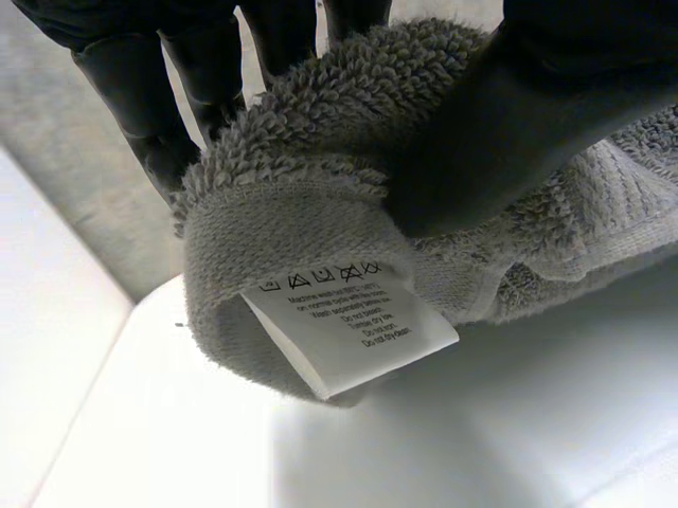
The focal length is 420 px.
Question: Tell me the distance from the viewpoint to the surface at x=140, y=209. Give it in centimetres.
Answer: About 59.0 cm from the camera.

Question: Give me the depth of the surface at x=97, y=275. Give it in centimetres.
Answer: Around 56.3 cm.

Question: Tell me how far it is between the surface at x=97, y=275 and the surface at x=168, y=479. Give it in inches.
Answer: Around 15.8 in.

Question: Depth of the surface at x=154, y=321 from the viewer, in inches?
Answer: Maybe 19.9 in.

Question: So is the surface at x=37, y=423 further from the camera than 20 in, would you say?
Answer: no

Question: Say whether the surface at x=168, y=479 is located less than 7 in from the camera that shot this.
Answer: no

